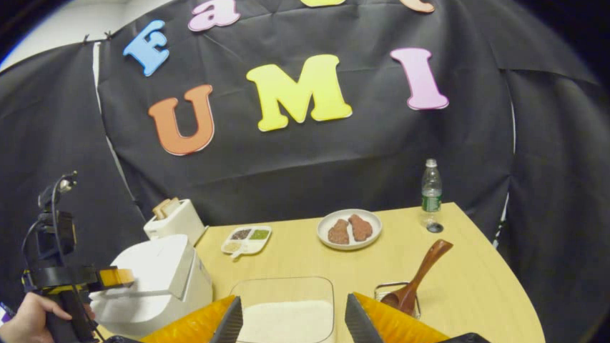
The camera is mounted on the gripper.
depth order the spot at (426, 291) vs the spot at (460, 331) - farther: The spot at (426, 291).
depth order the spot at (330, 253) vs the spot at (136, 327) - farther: The spot at (330, 253).
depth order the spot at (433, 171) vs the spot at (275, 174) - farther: The spot at (275, 174).
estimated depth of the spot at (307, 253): 62.3 cm.
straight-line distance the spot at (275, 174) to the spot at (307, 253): 39.9 cm.
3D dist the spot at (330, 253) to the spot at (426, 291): 29.7 cm.
